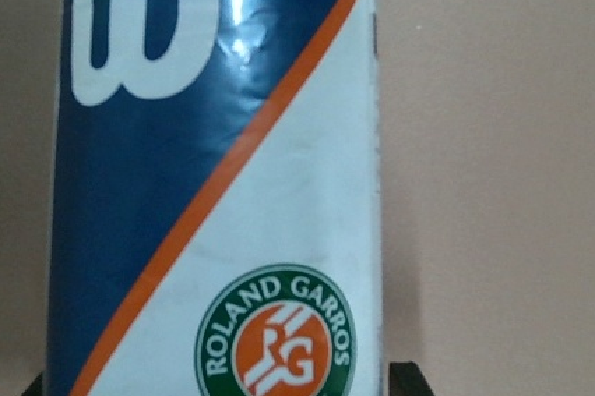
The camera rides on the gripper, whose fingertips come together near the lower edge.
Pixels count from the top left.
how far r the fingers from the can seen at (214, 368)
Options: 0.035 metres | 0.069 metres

0.069 metres

